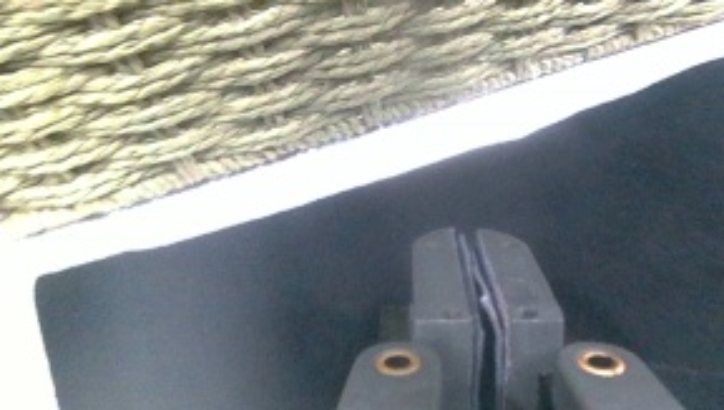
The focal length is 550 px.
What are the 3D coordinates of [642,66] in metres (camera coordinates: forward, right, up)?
(0.180, 0.095, 0.047)

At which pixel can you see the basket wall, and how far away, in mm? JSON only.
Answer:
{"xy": [260, 54], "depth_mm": 144}

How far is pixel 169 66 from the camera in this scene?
0.458 feet

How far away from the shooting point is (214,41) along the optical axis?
0.14m

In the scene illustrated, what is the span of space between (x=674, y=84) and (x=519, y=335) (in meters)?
0.14

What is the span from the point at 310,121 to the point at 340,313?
63 mm

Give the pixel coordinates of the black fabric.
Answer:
(702, 230)

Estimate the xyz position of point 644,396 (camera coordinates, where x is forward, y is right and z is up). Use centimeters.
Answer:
(5.9, 3.3, -2.2)

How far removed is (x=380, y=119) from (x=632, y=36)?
8.7 centimetres

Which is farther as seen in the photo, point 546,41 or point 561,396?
point 546,41

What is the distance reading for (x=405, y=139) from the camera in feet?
0.56

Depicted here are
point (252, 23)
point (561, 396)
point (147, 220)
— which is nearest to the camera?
point (561, 396)

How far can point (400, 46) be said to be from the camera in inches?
6.03

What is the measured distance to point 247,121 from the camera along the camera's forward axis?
0.514 feet

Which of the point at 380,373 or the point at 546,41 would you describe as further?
the point at 546,41

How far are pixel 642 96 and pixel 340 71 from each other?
100 millimetres

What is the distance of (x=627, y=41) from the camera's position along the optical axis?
0.17m

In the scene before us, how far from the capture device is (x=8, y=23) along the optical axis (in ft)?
0.41

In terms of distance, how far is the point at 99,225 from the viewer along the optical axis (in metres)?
0.16
